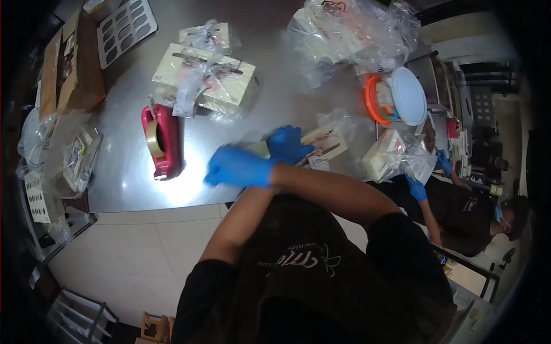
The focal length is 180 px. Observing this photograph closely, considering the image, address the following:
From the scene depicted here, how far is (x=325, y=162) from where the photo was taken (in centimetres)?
51.6

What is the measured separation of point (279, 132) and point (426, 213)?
2.679ft

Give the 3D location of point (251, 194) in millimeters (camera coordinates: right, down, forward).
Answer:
(-43, 52, 373)

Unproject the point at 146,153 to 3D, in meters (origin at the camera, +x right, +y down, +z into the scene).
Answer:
(-0.388, -0.054, 0.441)

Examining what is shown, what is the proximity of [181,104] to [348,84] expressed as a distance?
596 millimetres

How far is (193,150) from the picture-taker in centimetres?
47.7

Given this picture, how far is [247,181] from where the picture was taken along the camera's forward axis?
288 millimetres

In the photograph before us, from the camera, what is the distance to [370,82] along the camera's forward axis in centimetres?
58.2

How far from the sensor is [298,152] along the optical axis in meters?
0.463

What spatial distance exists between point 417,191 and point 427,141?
0.331 metres

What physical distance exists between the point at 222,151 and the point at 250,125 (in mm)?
234

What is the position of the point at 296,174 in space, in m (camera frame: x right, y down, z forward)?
(0.038, 0.007, 0.276)

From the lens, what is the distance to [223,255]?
298 millimetres

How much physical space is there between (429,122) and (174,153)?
134.2cm

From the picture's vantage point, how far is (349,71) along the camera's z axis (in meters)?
0.570

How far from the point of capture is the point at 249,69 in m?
0.343

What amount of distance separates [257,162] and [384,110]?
1.874 ft

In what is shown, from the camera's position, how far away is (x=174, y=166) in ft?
1.416
